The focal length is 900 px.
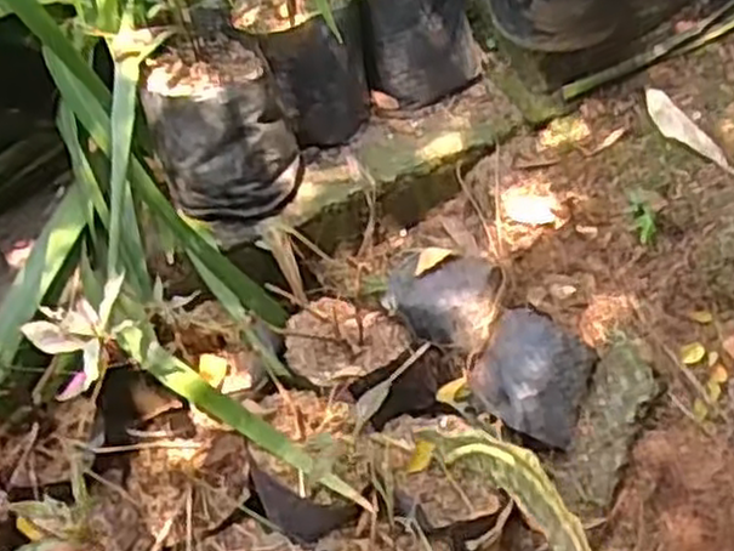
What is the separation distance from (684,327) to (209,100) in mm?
470

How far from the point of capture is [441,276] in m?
0.82

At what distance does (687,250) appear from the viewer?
2.721ft

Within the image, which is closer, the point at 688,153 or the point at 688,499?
the point at 688,499

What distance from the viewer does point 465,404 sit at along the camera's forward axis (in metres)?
0.80

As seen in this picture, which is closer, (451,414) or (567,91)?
(451,414)

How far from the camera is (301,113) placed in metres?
0.90

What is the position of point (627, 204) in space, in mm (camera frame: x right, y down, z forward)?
(255, -69, 874)

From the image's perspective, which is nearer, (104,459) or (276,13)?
(104,459)

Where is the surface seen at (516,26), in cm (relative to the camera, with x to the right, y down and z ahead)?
(14.7, -24.5, 88.0)

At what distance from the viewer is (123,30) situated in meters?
0.81

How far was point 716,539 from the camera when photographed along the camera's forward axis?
0.75m

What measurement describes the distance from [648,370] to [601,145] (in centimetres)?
25.1

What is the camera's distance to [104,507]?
0.79 metres

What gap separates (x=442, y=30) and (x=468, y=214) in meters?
0.19

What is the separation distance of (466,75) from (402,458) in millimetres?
438

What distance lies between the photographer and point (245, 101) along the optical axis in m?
0.78

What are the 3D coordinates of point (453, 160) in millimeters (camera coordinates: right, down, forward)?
(88, -117, 918)

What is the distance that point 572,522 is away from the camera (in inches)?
14.39

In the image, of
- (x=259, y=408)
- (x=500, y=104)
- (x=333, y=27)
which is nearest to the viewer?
(x=259, y=408)

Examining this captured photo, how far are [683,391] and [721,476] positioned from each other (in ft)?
0.26

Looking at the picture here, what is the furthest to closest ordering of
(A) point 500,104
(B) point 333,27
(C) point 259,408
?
(A) point 500,104 > (B) point 333,27 > (C) point 259,408

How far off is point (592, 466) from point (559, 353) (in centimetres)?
10.1
